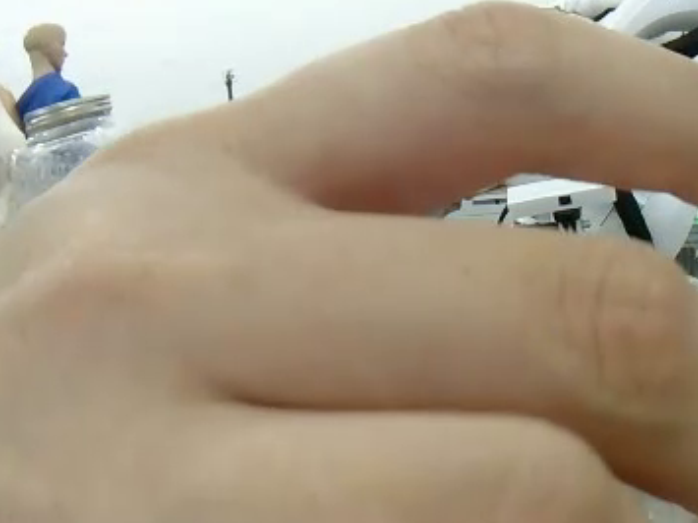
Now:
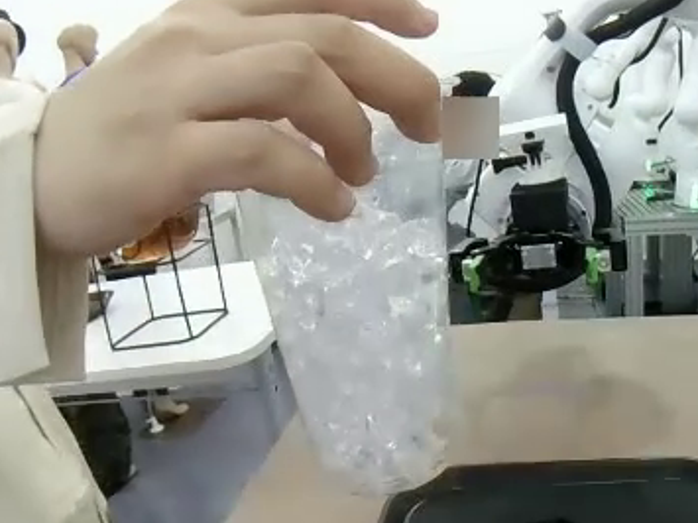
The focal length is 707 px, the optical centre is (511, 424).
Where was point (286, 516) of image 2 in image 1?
out of view
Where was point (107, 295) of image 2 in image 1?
hidden
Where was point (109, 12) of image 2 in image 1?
[84, 11]
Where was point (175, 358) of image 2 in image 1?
hidden
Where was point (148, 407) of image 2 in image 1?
hidden
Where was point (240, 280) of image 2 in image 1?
hidden
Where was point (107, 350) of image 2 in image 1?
hidden
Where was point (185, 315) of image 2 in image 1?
hidden
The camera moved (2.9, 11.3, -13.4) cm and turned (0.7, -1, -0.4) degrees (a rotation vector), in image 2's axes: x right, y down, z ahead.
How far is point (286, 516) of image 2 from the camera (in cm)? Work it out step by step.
Match in image 1: out of view, so can't triangulate
Depth by eye ≈ 51.5 cm
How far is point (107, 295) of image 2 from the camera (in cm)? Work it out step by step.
Match in image 1: hidden, so can't triangulate
Depth by eye ≈ 116.1 cm
